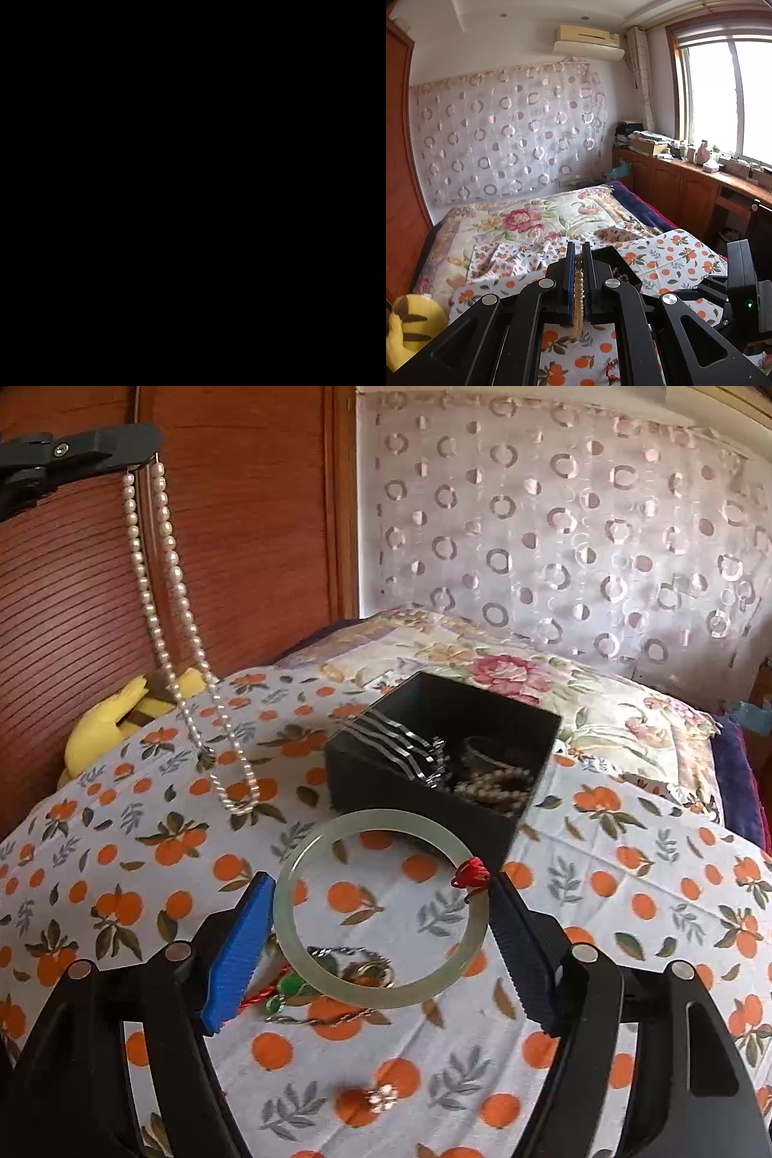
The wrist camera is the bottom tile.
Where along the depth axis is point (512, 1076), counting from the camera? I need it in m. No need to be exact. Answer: 0.12 meters
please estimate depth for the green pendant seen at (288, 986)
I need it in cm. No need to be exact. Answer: 16 centimeters
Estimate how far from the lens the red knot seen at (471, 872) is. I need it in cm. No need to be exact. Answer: 11 centimeters
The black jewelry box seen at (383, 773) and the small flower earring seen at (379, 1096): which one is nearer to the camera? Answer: The small flower earring
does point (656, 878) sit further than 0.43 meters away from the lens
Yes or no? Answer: No
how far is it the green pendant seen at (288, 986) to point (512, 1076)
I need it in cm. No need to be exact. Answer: 12 centimeters
